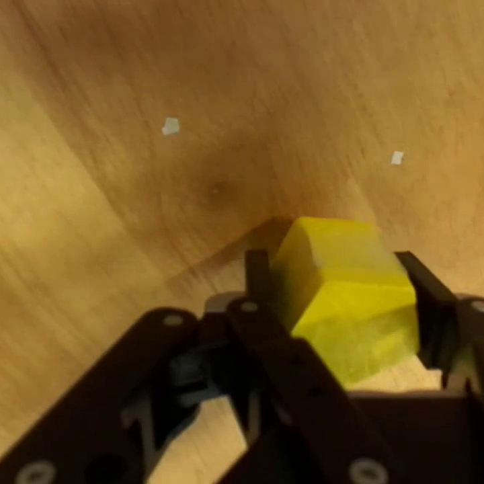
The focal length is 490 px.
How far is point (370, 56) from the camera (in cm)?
17.2
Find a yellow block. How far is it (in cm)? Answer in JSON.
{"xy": [346, 300], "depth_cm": 13.0}
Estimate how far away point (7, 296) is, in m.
0.170
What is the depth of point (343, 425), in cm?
7.6
